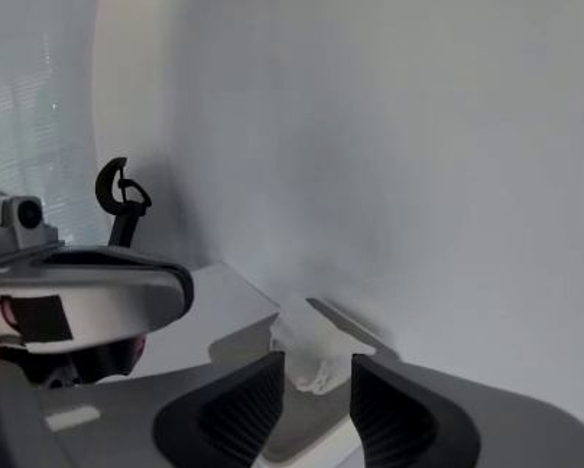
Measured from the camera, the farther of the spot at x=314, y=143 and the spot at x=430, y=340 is the spot at x=314, y=143.
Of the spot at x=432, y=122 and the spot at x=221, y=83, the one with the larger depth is the spot at x=221, y=83.
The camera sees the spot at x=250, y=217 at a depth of thirty-five centimetres.
